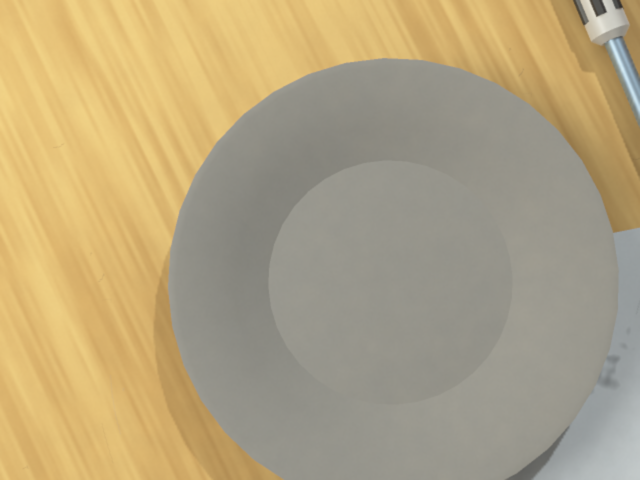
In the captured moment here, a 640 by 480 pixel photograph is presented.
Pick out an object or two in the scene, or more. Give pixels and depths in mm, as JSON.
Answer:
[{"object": "plate", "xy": [393, 277], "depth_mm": 410}]

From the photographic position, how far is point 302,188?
1.352 feet

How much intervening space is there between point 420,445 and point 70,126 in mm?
189

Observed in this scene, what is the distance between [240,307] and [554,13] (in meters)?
0.176

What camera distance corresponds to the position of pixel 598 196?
396 millimetres

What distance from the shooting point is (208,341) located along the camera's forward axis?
39.5 centimetres

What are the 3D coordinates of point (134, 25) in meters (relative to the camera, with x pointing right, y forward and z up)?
(-0.076, 0.424, 0.088)

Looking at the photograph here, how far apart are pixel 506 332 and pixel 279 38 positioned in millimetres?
150

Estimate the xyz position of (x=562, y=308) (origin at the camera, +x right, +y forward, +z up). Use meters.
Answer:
(0.094, 0.400, -0.027)

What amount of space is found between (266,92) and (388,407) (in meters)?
0.136

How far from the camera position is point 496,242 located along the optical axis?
16.19 inches

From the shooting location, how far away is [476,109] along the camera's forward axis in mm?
403

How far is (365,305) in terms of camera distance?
0.409 m

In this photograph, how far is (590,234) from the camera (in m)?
0.397

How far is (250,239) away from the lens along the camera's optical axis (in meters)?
0.407
